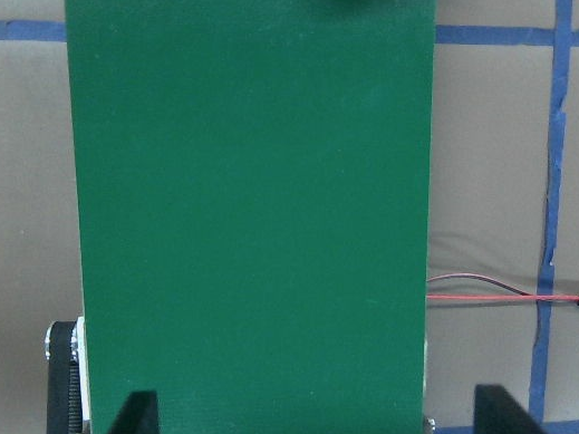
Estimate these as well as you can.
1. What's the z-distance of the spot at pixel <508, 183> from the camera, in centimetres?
29.7 centimetres
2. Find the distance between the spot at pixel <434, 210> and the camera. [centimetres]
29.6 centimetres
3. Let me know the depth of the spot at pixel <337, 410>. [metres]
0.232 metres
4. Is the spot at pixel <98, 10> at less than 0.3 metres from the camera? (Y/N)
Y
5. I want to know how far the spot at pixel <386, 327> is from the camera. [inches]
8.9 inches
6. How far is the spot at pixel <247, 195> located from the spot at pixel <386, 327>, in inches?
3.3 inches
